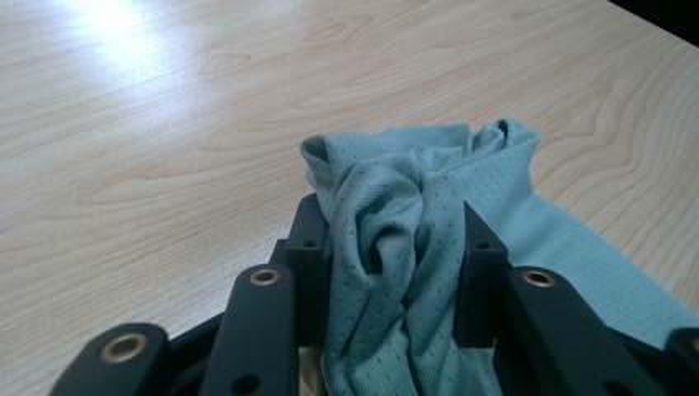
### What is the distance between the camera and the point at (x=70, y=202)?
0.145 meters.

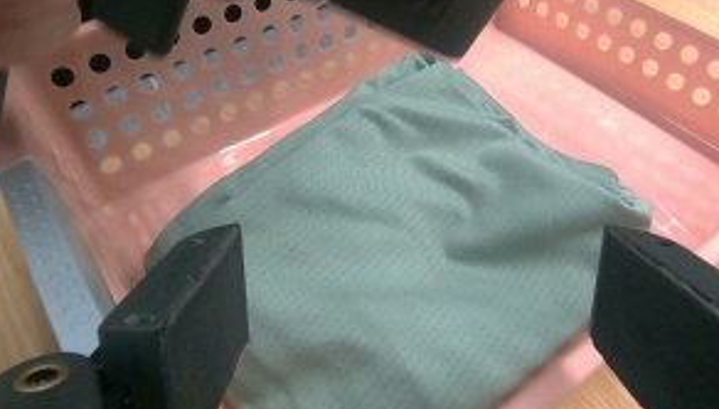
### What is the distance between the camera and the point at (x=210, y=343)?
0.082 meters.

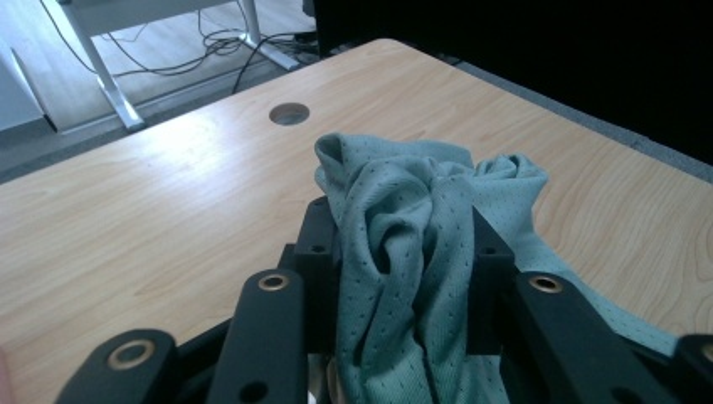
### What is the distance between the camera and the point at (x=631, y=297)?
0.281 meters.

